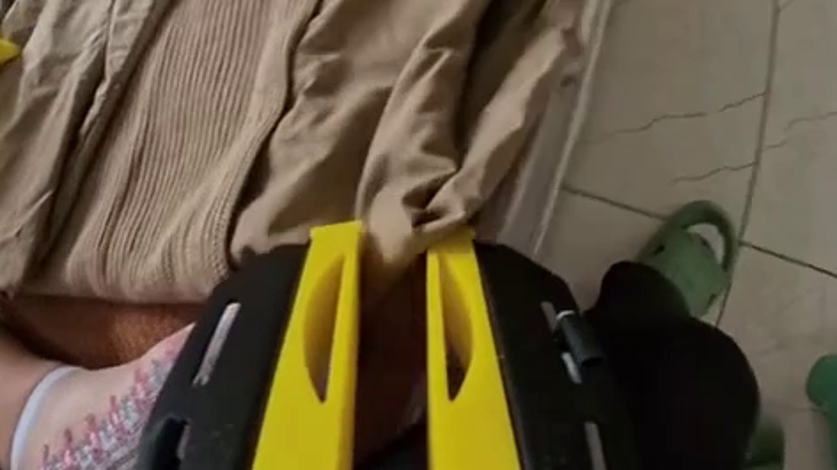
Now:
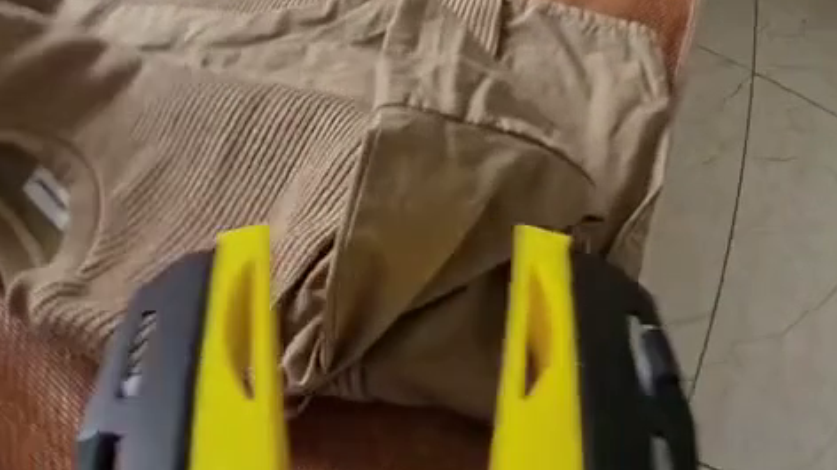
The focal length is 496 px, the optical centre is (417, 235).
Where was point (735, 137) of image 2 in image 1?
out of view
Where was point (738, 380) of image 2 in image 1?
[802, 161]
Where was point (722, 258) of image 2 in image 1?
[770, 33]
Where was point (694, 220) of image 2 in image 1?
out of view
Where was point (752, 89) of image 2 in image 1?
out of view
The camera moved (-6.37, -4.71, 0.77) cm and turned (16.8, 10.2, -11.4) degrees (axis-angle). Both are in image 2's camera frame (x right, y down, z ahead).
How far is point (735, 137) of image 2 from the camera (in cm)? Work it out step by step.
Match in image 1: out of view, so can't triangulate
Depth ≈ 89.3 cm
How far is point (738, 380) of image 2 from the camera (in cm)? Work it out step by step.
Match in image 1: (802, 161)
Lens distortion: too large to triangulate
Depth ≈ 68.9 cm
